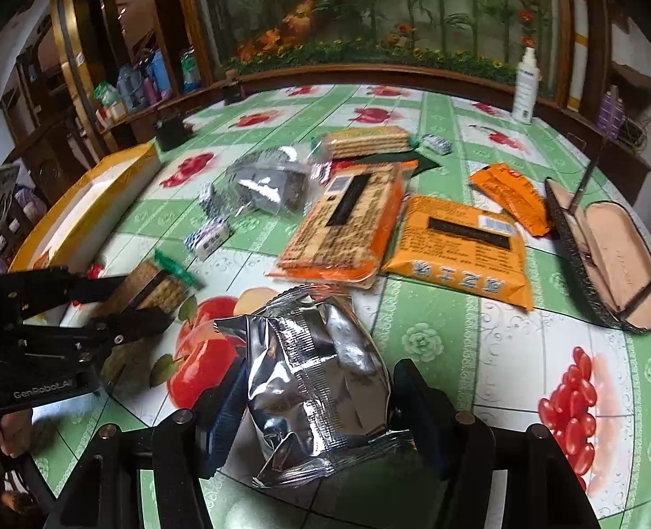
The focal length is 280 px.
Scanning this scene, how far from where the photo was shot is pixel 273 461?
80 mm

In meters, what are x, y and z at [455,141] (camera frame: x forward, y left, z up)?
(0.303, -0.167, 0.163)

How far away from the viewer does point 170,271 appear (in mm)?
162

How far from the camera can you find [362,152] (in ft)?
0.85

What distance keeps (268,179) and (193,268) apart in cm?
8.7

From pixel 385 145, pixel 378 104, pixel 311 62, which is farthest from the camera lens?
pixel 311 62

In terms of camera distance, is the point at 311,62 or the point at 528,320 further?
the point at 311,62

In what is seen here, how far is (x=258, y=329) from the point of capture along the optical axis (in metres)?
0.11

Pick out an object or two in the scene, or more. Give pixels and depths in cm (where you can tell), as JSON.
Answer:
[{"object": "crumpled silver foil snack bag", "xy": [312, 378], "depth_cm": 9.4}, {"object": "open glasses case", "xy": [607, 259]}, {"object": "orange cracker pack", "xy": [348, 222], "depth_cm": 15.8}, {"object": "small orange packet", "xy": [510, 196], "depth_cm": 19.4}, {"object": "orange bag", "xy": [464, 249], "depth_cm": 15.0}, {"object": "spray bottle", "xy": [525, 88]}]

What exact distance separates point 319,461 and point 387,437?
2.7 cm

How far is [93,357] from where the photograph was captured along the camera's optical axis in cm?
9.0

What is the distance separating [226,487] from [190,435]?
0.198 feet

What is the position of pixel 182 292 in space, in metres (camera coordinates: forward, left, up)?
(0.164, 0.095, -0.017)

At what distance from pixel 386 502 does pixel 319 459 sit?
4.3cm

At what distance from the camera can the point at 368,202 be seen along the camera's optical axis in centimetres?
16.6

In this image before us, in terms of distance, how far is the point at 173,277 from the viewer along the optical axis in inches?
6.27

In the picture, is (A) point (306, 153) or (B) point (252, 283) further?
(A) point (306, 153)

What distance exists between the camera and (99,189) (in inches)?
13.25
